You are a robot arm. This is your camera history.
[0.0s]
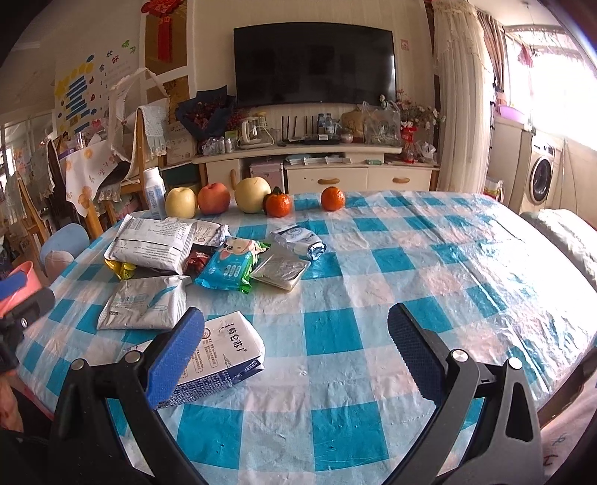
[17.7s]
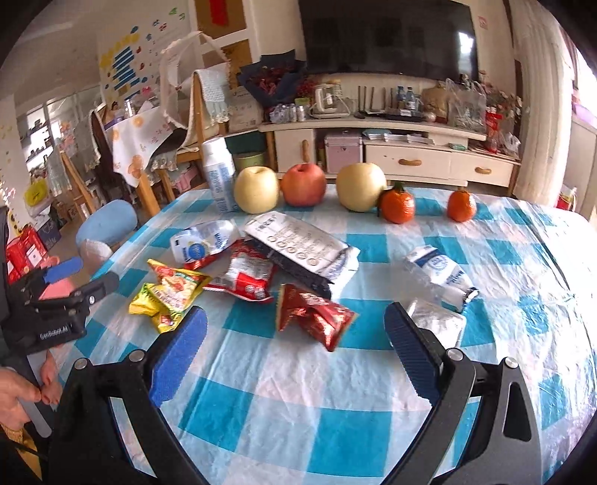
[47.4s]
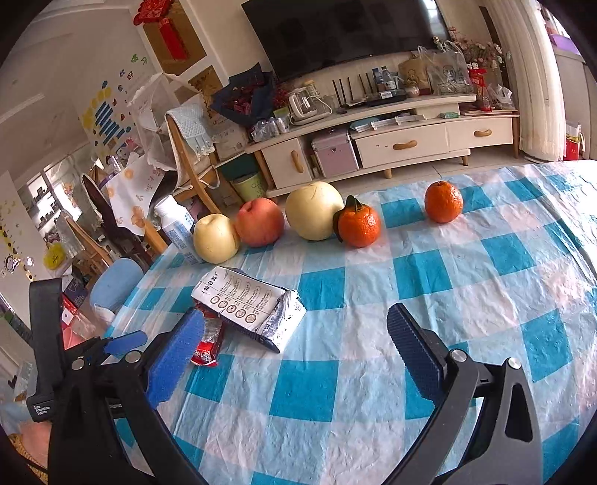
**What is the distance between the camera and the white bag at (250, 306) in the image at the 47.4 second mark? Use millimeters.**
227

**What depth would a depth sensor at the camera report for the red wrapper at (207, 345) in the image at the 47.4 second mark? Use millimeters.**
222

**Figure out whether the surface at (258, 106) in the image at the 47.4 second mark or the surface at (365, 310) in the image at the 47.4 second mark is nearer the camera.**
surface at (365, 310) in the image at the 47.4 second mark

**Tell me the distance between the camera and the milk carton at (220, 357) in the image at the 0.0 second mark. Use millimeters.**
167

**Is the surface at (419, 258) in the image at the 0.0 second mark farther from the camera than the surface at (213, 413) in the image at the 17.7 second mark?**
yes

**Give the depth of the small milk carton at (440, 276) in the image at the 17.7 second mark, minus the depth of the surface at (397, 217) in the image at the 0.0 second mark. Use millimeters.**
-241

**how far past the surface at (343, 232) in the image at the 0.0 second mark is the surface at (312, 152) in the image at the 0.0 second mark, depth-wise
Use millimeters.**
1107

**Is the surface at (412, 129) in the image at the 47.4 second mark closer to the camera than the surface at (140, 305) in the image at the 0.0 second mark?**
no

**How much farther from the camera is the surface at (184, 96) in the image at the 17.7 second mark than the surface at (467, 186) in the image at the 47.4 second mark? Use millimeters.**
940

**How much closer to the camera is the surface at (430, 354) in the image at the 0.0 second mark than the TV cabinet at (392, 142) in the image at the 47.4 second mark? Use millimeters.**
1036

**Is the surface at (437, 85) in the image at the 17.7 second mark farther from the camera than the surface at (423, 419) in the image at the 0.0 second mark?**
yes

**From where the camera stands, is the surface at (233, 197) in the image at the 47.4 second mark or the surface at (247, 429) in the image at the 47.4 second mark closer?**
surface at (247, 429) in the image at the 47.4 second mark

